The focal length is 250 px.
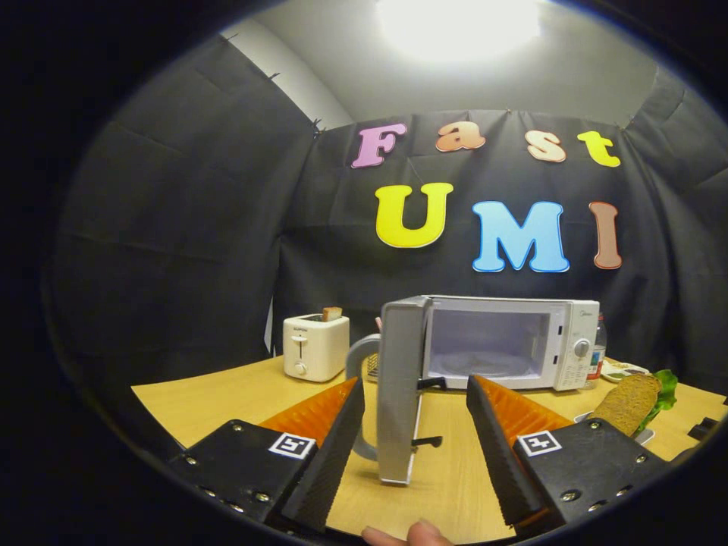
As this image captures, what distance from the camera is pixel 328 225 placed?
1035 mm

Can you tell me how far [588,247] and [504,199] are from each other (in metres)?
0.376

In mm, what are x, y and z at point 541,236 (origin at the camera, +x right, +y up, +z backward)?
(598, 156, -685)

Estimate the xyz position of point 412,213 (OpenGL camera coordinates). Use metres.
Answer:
(0.174, 0.259, -0.902)

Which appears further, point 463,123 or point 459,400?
point 463,123

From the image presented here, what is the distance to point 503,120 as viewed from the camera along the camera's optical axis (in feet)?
2.814

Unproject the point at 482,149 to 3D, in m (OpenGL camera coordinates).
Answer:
(0.475, 0.629, -0.859)

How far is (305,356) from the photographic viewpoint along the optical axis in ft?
1.779

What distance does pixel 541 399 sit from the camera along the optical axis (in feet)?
1.158

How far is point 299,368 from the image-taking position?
0.537m

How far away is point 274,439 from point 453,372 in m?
0.512

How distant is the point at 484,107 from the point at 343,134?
164.4 cm

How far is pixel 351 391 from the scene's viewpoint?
124 millimetres

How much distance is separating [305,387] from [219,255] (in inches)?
25.39

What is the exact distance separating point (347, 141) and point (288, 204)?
49.0 centimetres

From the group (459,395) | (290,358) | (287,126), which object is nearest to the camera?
(459,395)

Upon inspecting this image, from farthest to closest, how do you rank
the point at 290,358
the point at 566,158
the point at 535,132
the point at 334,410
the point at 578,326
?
the point at 535,132
the point at 566,158
the point at 290,358
the point at 578,326
the point at 334,410

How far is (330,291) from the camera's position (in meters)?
0.991

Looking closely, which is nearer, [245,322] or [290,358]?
[290,358]

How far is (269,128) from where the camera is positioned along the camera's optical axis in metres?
0.946

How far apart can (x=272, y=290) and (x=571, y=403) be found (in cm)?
113.9

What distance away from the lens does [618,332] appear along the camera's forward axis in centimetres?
51.1

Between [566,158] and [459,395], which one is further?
[566,158]
